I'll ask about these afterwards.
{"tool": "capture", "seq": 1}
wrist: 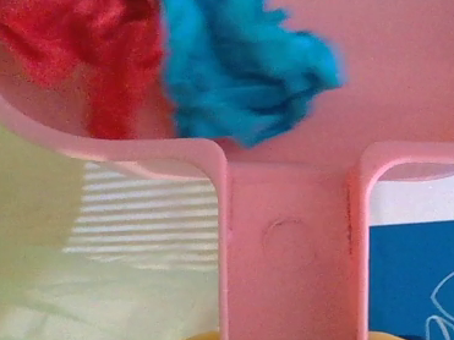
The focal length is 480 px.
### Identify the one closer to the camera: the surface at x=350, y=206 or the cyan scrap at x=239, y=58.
surface at x=350, y=206

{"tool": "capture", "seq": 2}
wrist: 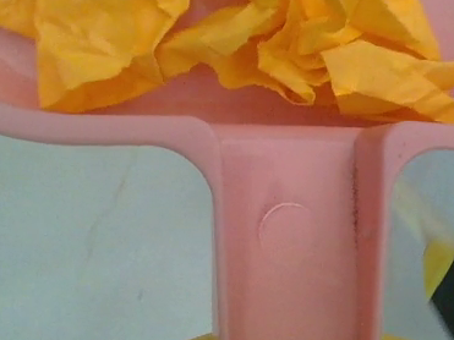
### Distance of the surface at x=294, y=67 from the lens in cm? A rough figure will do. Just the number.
10

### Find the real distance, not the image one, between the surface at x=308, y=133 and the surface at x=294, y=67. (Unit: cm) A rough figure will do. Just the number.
3

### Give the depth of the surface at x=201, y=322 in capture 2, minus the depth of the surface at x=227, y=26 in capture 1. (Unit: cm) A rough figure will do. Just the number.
27

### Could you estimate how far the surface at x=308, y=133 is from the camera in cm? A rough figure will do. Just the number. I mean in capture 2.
7

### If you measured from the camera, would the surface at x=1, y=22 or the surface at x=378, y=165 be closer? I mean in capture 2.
surface at x=378, y=165

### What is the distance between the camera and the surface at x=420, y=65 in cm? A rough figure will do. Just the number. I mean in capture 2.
9

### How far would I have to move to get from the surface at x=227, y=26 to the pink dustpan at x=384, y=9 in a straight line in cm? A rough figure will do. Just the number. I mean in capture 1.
5

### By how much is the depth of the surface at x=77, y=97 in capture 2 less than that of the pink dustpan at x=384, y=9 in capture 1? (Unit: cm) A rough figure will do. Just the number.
3

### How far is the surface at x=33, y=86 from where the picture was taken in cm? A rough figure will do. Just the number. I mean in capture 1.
12

